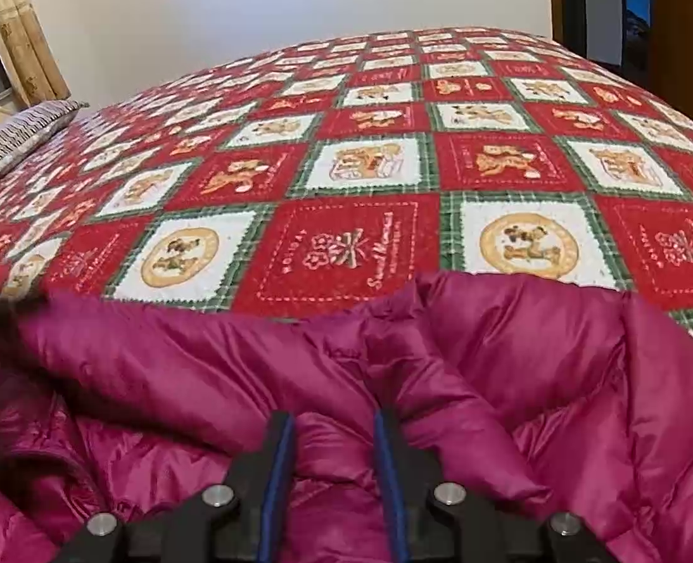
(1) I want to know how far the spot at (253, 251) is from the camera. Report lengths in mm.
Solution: 199 millimeters
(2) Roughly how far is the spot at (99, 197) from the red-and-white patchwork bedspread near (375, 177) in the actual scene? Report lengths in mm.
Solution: 273 millimeters
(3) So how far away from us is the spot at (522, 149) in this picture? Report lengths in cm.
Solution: 24.2 centimeters
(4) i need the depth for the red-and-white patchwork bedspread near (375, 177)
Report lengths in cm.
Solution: 23.4 centimeters
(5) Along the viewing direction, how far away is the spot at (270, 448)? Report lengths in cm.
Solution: 8.8 centimeters
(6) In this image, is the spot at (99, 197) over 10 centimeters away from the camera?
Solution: Yes
